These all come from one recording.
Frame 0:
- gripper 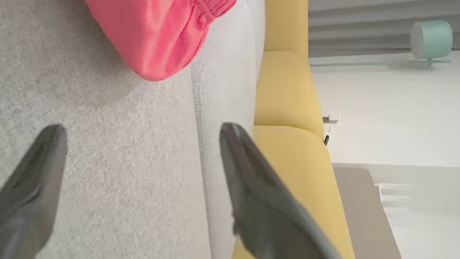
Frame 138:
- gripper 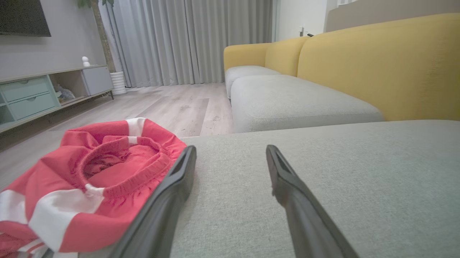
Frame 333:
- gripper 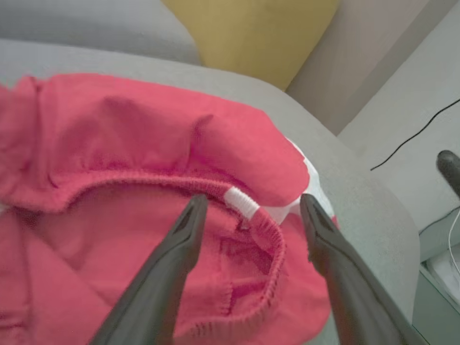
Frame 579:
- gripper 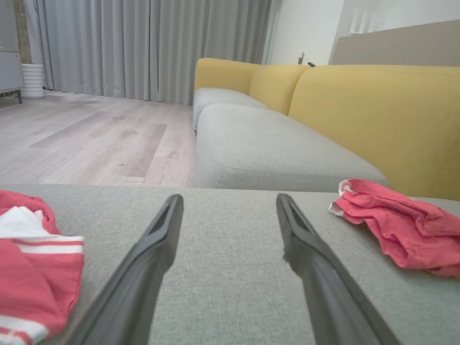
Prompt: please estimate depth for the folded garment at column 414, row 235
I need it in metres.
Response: Approximately 0.25 m.

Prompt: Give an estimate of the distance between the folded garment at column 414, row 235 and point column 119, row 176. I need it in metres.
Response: Approximately 1.19 m.

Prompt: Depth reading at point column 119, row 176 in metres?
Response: Approximately 1.17 m.

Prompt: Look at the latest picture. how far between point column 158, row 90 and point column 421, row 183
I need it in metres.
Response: Approximately 3.37 m.

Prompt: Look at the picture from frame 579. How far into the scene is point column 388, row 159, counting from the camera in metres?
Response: Approximately 0.77 m.

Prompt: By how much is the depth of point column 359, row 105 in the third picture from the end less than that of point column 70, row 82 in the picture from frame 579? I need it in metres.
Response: 2.47 m.

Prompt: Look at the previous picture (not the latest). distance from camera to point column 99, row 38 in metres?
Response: Approximately 0.46 m.

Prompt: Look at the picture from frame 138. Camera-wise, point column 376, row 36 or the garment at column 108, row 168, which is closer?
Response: The garment at column 108, row 168.

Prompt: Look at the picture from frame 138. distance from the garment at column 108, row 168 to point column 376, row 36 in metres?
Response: Approximately 1.08 m.

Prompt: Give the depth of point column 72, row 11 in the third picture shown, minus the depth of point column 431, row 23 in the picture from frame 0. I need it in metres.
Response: -2.69 m.

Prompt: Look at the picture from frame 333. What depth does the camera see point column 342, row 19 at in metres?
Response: Approximately 0.66 m.

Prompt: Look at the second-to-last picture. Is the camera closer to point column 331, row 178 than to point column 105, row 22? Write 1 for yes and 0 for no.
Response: 1

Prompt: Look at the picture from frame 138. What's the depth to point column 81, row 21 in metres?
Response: Approximately 2.40 m.

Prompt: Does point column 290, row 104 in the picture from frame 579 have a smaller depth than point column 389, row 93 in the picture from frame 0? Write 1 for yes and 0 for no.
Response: 1

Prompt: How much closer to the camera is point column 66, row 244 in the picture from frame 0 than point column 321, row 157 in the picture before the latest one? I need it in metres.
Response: 0.24 m.

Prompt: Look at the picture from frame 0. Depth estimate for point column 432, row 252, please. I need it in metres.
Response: Approximately 1.84 m.

